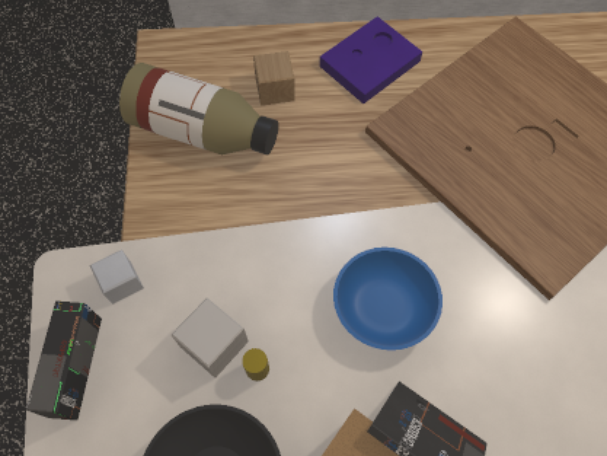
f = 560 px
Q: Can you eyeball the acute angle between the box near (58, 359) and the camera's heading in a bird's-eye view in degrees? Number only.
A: 5
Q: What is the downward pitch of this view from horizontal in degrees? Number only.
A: 63
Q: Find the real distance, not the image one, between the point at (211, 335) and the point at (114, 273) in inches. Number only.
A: 4
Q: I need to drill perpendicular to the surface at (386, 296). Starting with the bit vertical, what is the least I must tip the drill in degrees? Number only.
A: 0
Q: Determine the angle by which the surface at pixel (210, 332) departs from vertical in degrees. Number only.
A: 90
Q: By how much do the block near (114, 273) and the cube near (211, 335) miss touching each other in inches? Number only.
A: 2
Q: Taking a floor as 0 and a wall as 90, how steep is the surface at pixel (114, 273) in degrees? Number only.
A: 0
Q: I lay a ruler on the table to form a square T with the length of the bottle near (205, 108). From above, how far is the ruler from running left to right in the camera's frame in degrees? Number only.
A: 69
